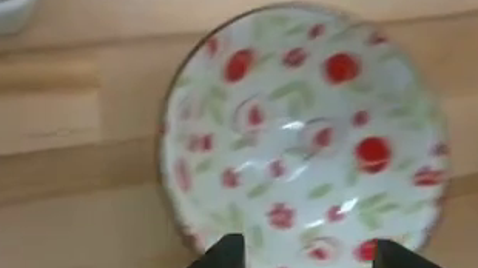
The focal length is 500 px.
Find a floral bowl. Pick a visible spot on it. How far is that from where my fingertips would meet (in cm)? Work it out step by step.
Where the fingertips would meet: at (317, 259), depth ≈ 11.0 cm
Floral bowl: at (306, 151), depth ≈ 22.4 cm
Forward = object depth − fingertip depth = 22.4 − 11.0 = 11.4 cm
Right of the fingertips ≈ 0.6 cm
Down from the fingertips ≈ -2.8 cm
Distance = √(forward² + right² + down²) = √(11.4² + 0.6² + (-2.8)²) = 11.8 cm
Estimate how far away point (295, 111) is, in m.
0.22
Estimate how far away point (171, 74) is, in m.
0.24
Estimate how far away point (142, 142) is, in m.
0.23
